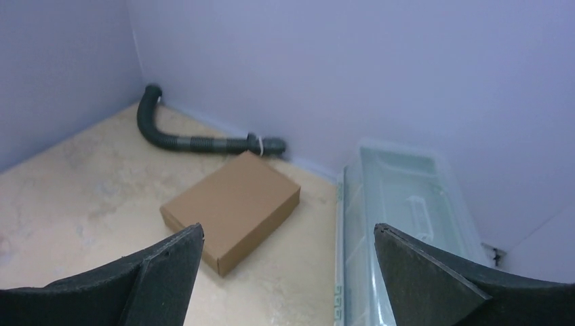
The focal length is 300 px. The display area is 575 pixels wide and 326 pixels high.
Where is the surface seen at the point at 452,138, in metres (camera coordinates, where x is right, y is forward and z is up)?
(0.343, 0.630, 0.061)

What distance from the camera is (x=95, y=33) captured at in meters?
0.801

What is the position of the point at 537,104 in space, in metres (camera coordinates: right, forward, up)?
(0.439, 0.523, 0.113)

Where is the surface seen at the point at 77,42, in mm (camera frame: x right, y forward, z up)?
(-568, 766, 328)

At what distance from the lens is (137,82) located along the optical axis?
3.234 feet

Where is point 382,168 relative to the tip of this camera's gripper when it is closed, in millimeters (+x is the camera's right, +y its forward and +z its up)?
(172, 416, 23)

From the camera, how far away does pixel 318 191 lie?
788mm

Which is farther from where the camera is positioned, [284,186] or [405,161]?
[284,186]

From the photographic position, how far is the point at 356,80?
65.9cm

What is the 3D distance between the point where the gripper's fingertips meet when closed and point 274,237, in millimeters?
540

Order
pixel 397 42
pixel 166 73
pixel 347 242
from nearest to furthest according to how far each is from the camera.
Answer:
pixel 347 242, pixel 397 42, pixel 166 73

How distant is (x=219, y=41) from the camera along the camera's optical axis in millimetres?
772

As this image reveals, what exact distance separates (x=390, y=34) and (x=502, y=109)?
257 mm

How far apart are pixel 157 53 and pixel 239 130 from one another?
343mm

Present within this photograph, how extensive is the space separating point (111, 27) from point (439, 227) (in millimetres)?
974

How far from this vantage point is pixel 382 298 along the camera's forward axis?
15.13 inches

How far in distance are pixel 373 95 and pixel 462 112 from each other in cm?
18.3

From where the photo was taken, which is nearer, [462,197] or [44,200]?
[462,197]

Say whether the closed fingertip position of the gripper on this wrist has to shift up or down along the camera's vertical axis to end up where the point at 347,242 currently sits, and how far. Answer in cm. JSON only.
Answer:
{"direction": "down", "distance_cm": 11.1}

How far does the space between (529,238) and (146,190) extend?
90.7 cm

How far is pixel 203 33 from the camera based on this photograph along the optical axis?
781mm

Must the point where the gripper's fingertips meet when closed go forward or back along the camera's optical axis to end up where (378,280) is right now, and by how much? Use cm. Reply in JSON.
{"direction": "forward", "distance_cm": 25.6}

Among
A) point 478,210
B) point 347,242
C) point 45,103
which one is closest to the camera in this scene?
point 347,242

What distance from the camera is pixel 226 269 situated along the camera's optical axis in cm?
58.8

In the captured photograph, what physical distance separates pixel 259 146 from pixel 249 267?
336 millimetres

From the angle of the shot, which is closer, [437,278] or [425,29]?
[437,278]

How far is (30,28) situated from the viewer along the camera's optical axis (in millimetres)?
668
